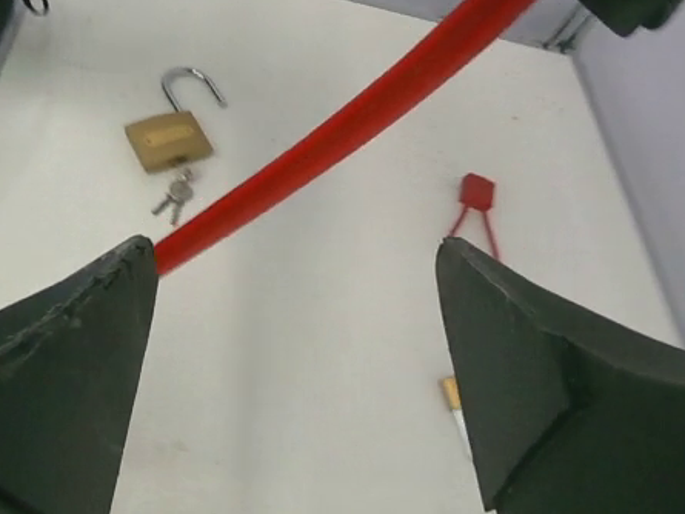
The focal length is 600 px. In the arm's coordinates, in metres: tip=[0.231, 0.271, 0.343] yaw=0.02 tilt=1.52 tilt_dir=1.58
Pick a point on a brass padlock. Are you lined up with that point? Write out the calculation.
Brass padlock: pixel (167, 140)
Spot straight below the gripper: (161, 482)
Offset right in the picture ≈ -0.035 m
Offset up in the picture ≈ 0.277 m
Picture right, in the arm's axes = (cos(yaw), sin(yaw)) = (cos(0.02), sin(0.02)) = (1.000, 0.020)
Picture up, in the arm's axes = (-sin(yaw), cos(yaw)) = (-0.020, 1.000)
Move = offset right * picture right + offset up * picture up = -0.035 * (1.000, 0.020) + 0.277 * (-0.020, 1.000) = (-0.041, 0.276) m
Target = tip + move = (0.231, 0.271) + (-0.041, 0.276) = (0.190, 0.547) m
Distance to move = sqrt((-0.041)^2 + 0.276^2) = 0.279 m
Lined up (within 0.02 m)? 0.279 >= 0.02, so no
